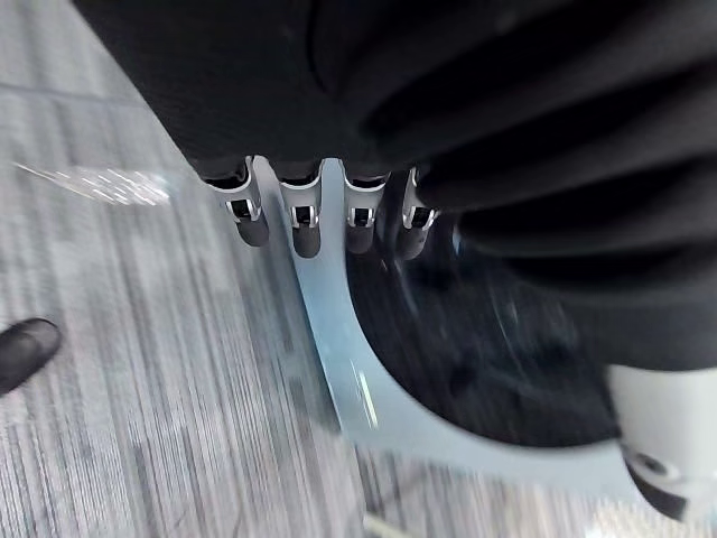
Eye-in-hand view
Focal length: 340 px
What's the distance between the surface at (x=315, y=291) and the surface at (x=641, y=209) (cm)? 66.9cm
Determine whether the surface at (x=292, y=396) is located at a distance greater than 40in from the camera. Nope
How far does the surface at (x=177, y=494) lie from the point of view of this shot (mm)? 527mm
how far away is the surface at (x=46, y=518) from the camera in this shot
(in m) 0.434m
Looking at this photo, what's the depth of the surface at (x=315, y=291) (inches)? 28.3in
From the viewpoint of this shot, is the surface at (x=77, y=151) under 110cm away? Yep
